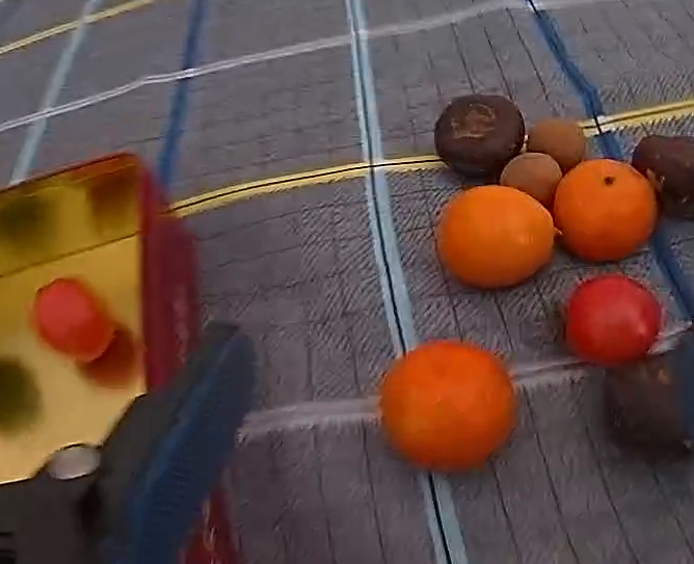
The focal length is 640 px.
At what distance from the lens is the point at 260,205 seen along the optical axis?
0.914 feet

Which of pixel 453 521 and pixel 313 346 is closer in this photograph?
pixel 453 521

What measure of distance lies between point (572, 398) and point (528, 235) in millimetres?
58

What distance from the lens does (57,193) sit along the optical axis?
254mm

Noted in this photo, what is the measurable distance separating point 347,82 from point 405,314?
14.3 cm

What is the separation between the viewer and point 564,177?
22.3 cm

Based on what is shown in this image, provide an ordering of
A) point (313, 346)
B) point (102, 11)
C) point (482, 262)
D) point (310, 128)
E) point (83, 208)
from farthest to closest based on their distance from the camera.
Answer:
point (102, 11), point (310, 128), point (83, 208), point (313, 346), point (482, 262)

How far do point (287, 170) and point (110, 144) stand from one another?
0.376ft

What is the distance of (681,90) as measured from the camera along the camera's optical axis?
0.26 meters

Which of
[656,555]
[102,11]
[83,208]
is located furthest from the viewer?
[102,11]

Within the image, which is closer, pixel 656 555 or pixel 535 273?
pixel 656 555

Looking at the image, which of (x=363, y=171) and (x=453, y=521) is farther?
(x=363, y=171)

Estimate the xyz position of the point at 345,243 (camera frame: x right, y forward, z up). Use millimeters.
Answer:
(-1, 255, 15)

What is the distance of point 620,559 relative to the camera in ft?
0.55

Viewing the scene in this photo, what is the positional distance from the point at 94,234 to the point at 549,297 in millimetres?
197

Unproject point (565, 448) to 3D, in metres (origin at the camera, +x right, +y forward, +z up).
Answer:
(0.067, 0.192, -0.055)

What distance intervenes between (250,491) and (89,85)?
0.28 metres

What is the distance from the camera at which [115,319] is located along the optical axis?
0.860 feet

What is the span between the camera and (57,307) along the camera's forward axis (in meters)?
0.23

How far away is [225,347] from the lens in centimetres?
10.5

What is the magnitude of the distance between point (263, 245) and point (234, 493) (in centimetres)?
10.4

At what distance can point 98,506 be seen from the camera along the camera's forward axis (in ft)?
0.25

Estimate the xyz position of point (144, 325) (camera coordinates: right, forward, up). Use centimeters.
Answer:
(-6.4, 19.6, -1.5)
